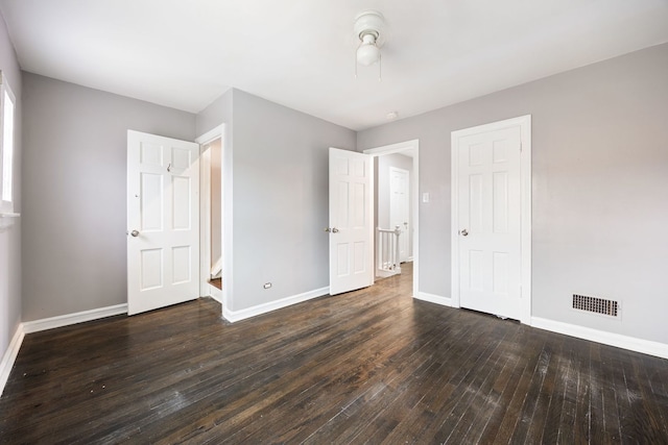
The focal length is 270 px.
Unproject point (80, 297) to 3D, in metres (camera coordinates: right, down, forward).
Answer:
(-2.68, 0.79, 2.88)

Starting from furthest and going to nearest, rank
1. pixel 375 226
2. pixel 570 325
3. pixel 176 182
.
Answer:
pixel 375 226
pixel 176 182
pixel 570 325

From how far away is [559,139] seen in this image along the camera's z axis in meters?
2.65

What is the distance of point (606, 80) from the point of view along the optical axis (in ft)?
7.90

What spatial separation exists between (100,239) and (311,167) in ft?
8.40

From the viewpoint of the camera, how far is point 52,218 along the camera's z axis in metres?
2.73

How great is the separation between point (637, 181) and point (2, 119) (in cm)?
485

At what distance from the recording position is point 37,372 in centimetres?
198

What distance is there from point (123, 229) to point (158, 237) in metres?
0.36

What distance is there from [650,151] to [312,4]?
2.91 metres

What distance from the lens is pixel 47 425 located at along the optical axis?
1.50 meters

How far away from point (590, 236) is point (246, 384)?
10.4 ft

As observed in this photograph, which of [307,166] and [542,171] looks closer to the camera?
[542,171]

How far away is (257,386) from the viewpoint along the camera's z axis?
73.3 inches

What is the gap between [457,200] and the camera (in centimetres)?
332

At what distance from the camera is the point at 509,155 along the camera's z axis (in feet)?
9.62

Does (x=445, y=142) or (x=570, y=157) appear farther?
(x=445, y=142)

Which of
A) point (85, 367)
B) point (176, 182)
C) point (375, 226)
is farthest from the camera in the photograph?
point (375, 226)

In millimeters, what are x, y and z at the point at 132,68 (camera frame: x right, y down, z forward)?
(-1877, -1436, 2535)

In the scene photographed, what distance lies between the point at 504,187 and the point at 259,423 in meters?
3.10

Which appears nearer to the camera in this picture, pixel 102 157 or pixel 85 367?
pixel 85 367

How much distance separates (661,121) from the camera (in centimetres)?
221

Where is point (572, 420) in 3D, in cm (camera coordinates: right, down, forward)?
(135, 112, 154)
